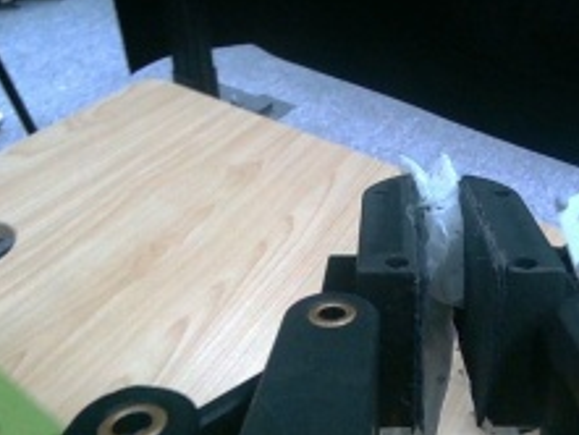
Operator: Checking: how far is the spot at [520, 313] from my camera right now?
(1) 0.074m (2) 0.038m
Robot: 1
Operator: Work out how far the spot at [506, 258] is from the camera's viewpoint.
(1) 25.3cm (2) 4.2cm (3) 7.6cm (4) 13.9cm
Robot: 3
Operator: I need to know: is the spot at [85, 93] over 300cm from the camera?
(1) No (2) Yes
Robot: 1
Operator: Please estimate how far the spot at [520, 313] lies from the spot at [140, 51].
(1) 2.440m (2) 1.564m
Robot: 2
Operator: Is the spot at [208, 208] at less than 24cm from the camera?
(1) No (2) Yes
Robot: 1
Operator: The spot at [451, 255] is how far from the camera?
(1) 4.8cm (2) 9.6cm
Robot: 2
